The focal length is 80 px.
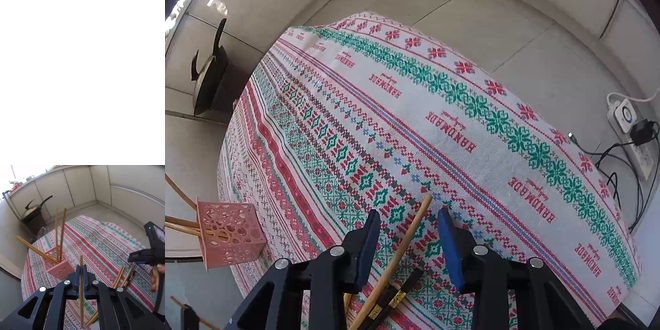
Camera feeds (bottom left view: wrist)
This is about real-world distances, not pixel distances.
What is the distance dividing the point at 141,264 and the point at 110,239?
17.8 cm

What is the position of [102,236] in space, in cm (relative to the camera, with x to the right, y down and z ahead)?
(9.4, -5.4, 36.6)

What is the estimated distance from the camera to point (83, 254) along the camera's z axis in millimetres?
319

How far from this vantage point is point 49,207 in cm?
94.6

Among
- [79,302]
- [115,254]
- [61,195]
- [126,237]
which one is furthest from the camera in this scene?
[61,195]

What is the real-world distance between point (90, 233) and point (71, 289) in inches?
13.16

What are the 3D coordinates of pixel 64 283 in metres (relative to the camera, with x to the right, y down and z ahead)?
(-0.017, 0.035, 0.069)

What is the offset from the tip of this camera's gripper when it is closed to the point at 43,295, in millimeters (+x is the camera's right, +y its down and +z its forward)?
(-30, 3, -82)

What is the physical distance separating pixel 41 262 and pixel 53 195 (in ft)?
3.108

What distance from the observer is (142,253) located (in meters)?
0.144

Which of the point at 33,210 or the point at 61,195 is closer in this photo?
the point at 33,210

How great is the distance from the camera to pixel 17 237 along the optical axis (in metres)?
0.174

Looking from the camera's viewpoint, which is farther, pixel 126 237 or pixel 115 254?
pixel 126 237

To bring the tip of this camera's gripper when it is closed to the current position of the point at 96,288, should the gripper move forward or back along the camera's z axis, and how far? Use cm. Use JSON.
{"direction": "back", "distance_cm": 6.3}

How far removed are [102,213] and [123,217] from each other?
29.4 cm

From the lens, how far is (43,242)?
1.403 ft

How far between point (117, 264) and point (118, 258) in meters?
0.025

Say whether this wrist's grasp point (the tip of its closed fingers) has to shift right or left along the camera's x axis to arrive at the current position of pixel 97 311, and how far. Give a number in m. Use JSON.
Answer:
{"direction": "right", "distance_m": 0.045}

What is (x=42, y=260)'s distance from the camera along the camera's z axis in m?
0.220

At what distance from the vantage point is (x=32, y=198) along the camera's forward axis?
728 millimetres

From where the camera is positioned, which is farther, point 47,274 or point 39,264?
point 39,264

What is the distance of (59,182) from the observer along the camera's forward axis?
74.5 cm

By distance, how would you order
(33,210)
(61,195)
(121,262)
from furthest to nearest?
(61,195) > (33,210) > (121,262)

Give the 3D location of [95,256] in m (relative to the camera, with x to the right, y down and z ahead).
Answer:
(0.050, 0.036, 0.304)

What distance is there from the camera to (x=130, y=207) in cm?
63.9

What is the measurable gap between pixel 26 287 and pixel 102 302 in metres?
0.390

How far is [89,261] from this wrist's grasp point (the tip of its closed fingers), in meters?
0.170
